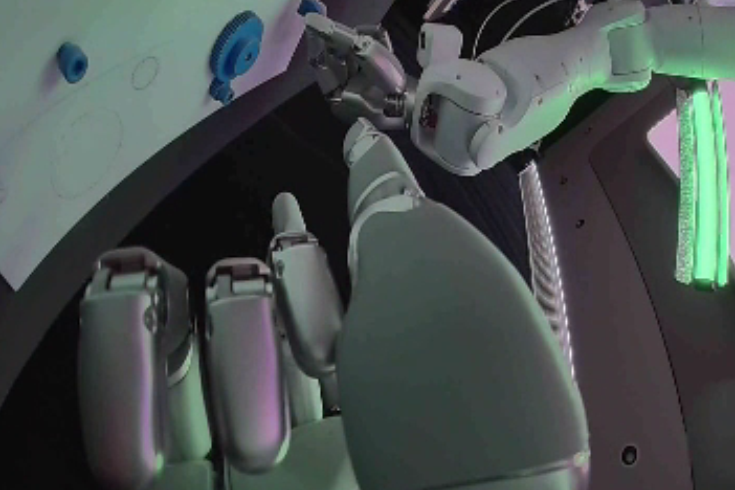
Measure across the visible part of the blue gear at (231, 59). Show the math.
True span ≈ 7.5 cm
Edges: (214, 94), (254, 14)
Apparent span = √((254 − 214)² + (94 − 14)²) = 89 px
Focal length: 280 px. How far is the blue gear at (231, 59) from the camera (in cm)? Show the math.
Depth = focal length × true span / apparent span = 280 × 7.5 / 89 = 23.6 cm
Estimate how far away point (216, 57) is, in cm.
20.6
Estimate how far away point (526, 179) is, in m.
2.440
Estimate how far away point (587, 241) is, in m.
1.556
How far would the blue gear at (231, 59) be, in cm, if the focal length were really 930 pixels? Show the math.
Depth = focal length × true span / apparent span = 930 × 7.5 / 89 = 78.4 cm
